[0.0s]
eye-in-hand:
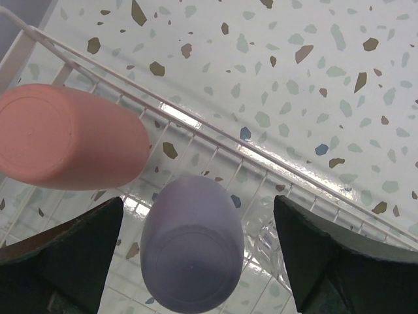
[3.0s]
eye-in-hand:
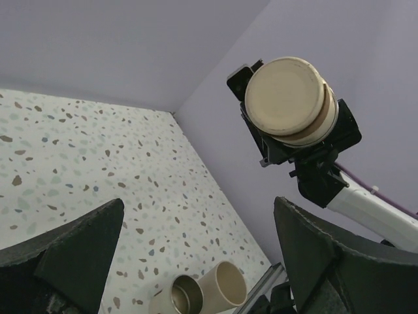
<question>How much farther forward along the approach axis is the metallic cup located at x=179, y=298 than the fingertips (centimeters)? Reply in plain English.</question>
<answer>The axial distance from the jaws to the metallic cup located at x=179, y=298 is 5.1 centimetres.</answer>
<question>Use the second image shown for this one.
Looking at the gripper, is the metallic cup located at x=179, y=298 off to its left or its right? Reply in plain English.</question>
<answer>With respect to the fingers, the metallic cup located at x=179, y=298 is located on the left.</answer>
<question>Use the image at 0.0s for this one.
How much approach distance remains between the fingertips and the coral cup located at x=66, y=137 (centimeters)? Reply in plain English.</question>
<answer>Along the tool axis, the coral cup located at x=66, y=137 sits beyond the tool tip by 1.5 centimetres.</answer>
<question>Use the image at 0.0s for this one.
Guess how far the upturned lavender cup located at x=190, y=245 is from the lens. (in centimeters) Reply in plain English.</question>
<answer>The picture puts the upturned lavender cup located at x=190, y=245 at a depth of 13.0 centimetres.</answer>
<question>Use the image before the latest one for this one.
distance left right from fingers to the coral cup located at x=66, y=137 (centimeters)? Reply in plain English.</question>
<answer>Measured sideways from the fingers, the position of the coral cup located at x=66, y=137 is 6.8 centimetres left.</answer>
